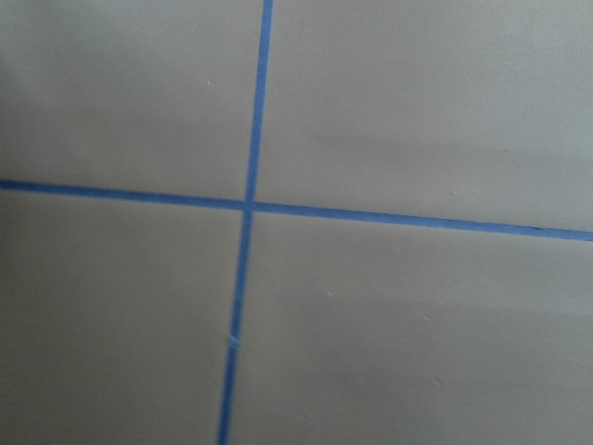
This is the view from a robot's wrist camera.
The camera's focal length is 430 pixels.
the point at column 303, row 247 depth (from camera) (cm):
43.0
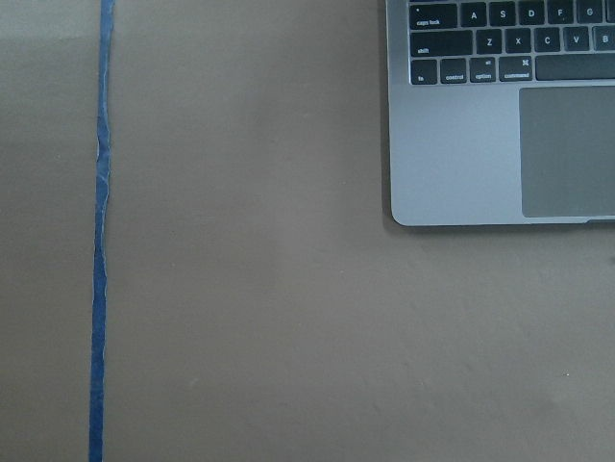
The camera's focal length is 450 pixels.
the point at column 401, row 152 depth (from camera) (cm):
30.0
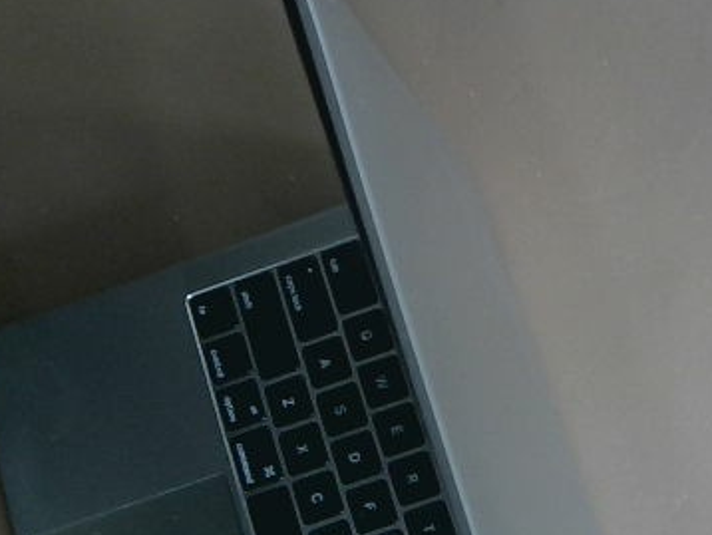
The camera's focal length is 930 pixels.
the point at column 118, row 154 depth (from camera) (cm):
40.6
